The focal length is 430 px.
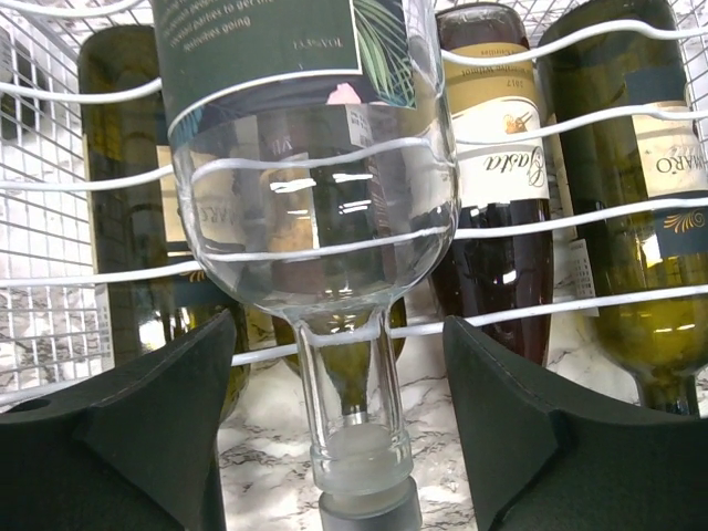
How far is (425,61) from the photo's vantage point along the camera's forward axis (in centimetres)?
11.9

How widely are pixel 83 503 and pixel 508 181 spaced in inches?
8.17

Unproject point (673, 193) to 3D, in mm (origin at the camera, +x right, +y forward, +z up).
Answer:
(163, 222, 40)

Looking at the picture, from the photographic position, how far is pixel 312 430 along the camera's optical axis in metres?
0.143

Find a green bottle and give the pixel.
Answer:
(631, 277)

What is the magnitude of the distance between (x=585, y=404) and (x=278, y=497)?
0.837 ft

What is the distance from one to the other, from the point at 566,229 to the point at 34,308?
1.173 feet

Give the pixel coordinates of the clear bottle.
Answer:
(314, 211)

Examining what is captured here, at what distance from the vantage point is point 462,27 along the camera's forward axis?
0.725 ft

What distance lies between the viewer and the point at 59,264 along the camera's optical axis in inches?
11.28

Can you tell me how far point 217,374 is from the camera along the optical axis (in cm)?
12.9

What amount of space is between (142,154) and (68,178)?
0.118 m

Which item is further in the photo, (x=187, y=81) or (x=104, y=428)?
(x=187, y=81)

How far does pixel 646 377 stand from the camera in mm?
244

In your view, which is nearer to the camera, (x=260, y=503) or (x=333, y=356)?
(x=333, y=356)

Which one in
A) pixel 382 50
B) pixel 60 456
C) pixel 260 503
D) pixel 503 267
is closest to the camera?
pixel 60 456

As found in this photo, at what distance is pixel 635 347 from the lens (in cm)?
24.0

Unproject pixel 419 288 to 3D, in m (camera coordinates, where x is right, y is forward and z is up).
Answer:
(0.042, 0.291, -0.012)

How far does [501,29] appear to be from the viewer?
0.727 ft
